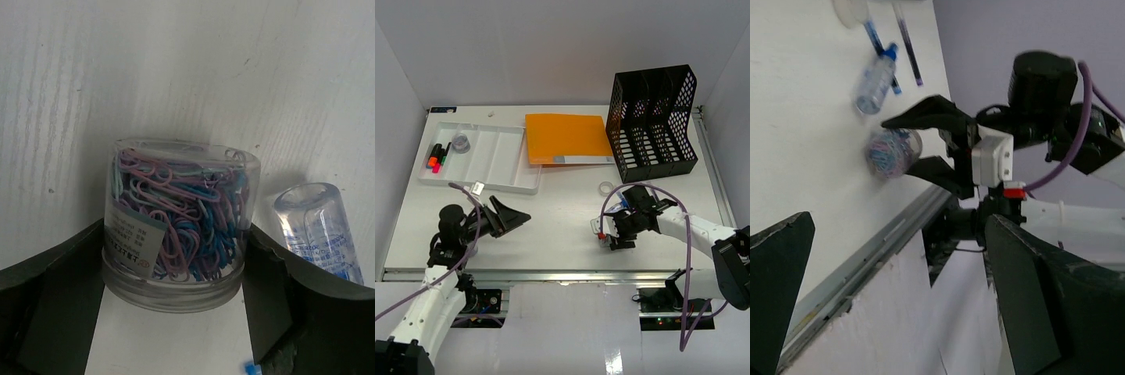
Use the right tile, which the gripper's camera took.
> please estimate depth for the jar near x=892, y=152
about 38.8 centimeters
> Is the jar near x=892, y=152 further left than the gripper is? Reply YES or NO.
YES
